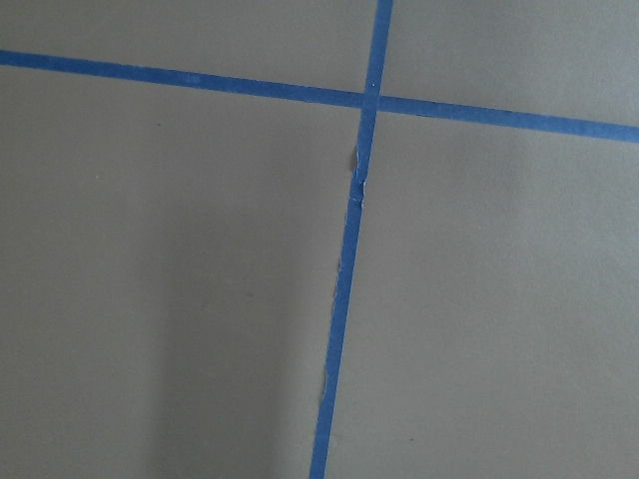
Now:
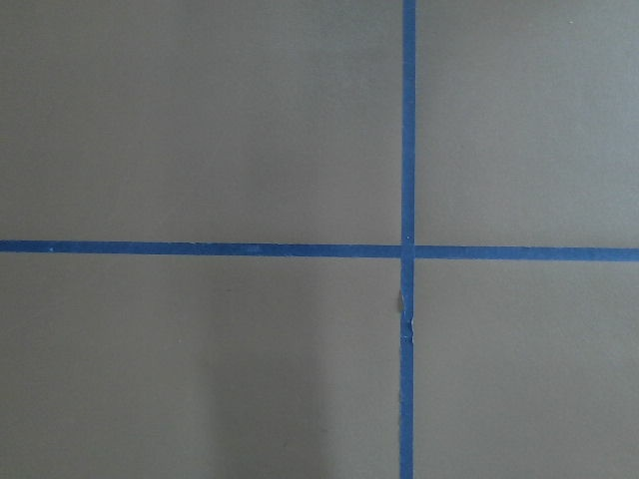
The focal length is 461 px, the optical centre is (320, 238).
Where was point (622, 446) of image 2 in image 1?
[580, 348]
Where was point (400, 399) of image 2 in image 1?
[340, 269]
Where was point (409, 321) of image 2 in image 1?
[361, 183]
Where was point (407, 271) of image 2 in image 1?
[367, 125]
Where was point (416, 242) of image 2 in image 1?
[382, 92]
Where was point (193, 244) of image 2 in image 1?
[122, 67]
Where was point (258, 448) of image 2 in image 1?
[174, 306]
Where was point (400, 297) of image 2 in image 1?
[355, 154]
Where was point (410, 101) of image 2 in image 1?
out of view
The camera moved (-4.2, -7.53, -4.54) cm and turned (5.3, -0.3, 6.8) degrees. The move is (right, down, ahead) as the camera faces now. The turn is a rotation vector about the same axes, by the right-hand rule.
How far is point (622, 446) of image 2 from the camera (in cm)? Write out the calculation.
In image 1: (580, 348)
Lens distortion: small
Corrected for the turn = (580, 348) rotated by (-5.3, 0.3, -6.8) degrees = (604, 362)
Disparity in y = 362 − 446 = -84 px
Pixels from centre = 362 − 238 = 124 px
Depth = (focal length × move down − pixels from centre × move ahead) / disparity = (461 × (-7.53) − 124 × (-4.54)) / (-84) = (-3471.33 − (-562.96)) / (-84) = -2908.37 / (-84) = 34.6 cm
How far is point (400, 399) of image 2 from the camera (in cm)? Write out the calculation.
In image 1: (340, 269)
Lens distortion: small
Corrected for the turn = (340, 269) rotated by (-5.3, 0.3, -6.8) degrees = (349, 309)
Disparity in y = 309 − 399 = -90 px
Pixels from centre = 309 − 238 = 71 px
Depth = (focal length × move down − pixels from centre × move ahead) / disparity = (461 × (-7.53) − 71 × (-4.54)) / (-90) = (-3471.33 − (-322.34)) / (-90) = -3148.99 / (-90) = 35.0 cm
